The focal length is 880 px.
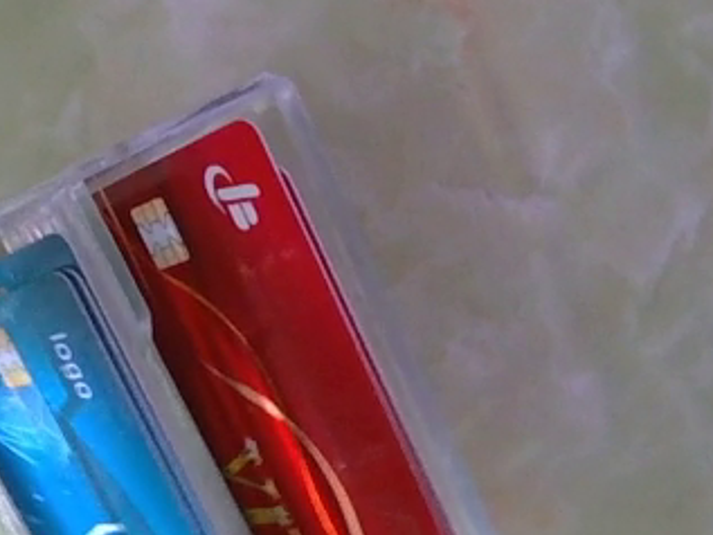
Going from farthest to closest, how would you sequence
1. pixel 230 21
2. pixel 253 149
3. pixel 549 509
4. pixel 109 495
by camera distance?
pixel 549 509 > pixel 230 21 > pixel 109 495 > pixel 253 149

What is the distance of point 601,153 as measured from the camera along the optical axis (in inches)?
7.75

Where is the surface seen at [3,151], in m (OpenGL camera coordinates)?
(-0.070, 0.023, -0.169)

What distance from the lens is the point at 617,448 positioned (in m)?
0.20

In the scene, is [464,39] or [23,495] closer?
[23,495]

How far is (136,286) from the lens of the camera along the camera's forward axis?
0.410 ft

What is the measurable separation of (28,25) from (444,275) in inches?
3.94

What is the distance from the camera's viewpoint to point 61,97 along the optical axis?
0.17m

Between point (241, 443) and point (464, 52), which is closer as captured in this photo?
point (241, 443)

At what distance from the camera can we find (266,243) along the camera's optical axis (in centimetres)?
12.6

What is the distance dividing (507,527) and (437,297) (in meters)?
0.06

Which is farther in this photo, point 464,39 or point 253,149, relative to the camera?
point 464,39

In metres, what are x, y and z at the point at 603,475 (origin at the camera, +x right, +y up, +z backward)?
(0.056, -0.047, -0.204)

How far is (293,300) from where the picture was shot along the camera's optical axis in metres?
0.13

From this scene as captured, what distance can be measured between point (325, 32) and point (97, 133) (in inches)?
2.01

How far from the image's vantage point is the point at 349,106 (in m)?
0.18

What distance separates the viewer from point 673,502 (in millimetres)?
209

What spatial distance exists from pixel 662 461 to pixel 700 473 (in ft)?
0.03

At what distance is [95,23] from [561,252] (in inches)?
4.34

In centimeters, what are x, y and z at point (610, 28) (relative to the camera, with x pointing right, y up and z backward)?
(5.5, 5.2, -19.5)

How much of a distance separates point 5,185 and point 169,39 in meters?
0.04

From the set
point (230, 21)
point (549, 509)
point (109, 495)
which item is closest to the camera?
point (109, 495)

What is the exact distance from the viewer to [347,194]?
18.5 centimetres
